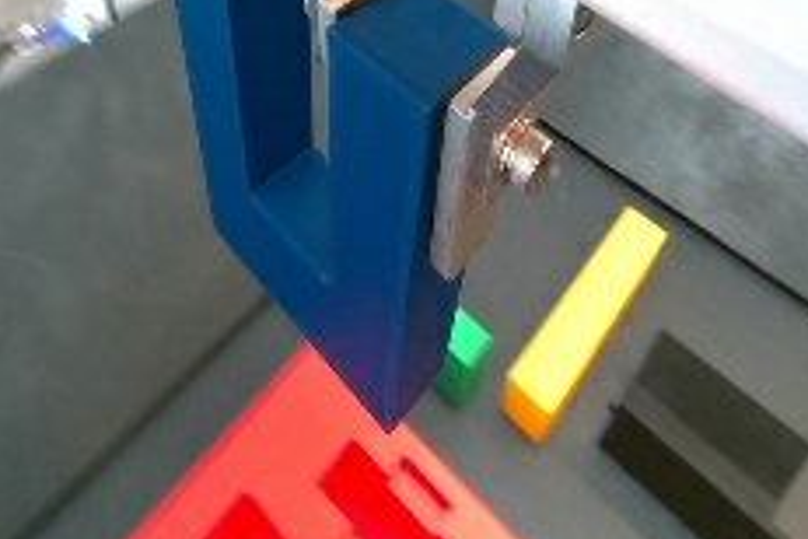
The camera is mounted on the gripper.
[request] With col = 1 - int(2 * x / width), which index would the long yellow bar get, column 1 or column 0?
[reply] column 0
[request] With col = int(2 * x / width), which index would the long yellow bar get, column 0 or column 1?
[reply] column 1
